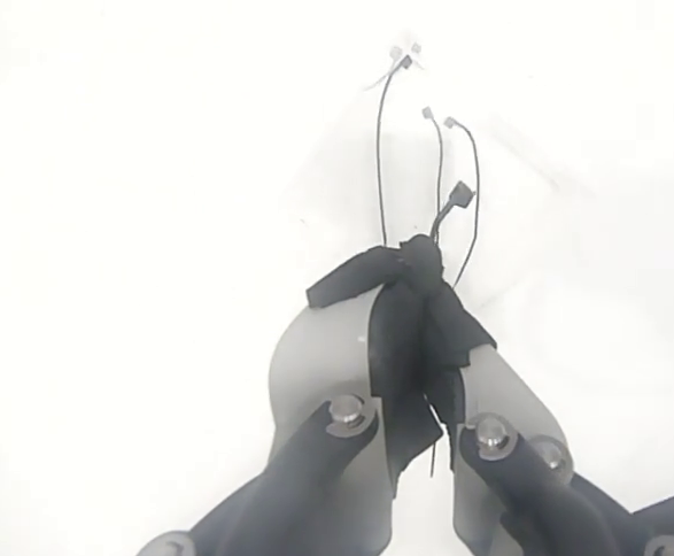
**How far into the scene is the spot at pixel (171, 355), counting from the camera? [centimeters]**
I'd estimate 27.6cm.

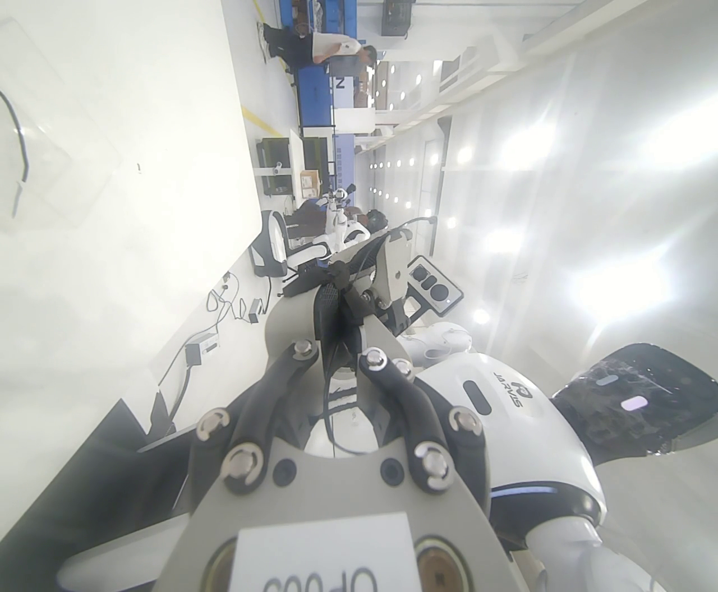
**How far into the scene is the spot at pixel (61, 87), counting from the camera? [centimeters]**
I'd estimate 22.5cm.

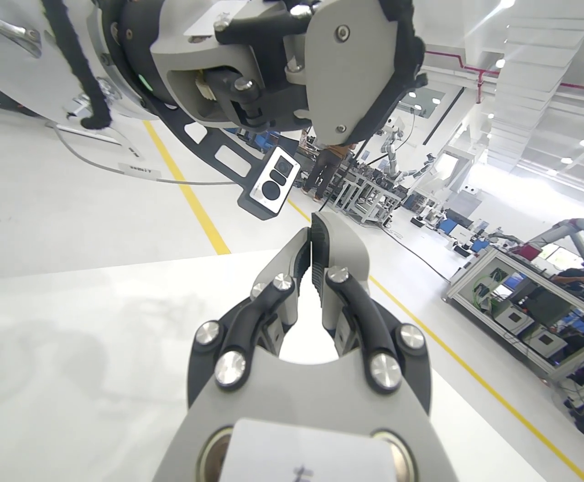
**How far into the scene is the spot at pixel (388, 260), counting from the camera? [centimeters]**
I'd estimate 304.1cm.

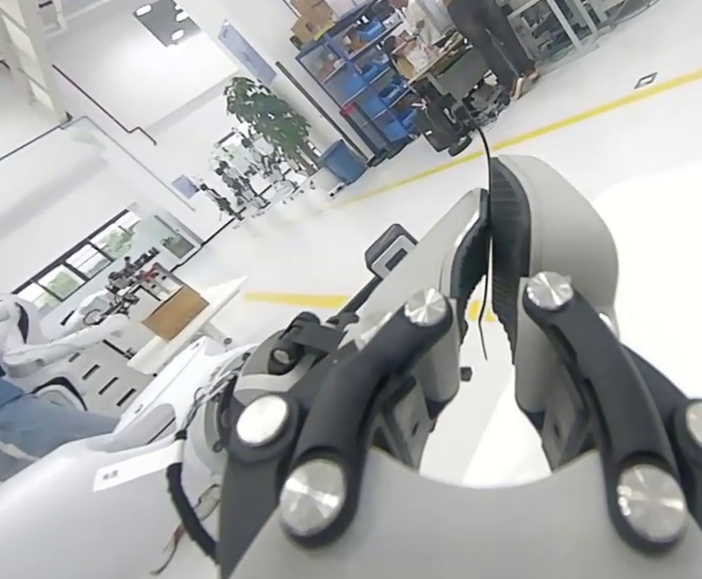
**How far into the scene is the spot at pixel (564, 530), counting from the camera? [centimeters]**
I'd estimate 5.9cm.

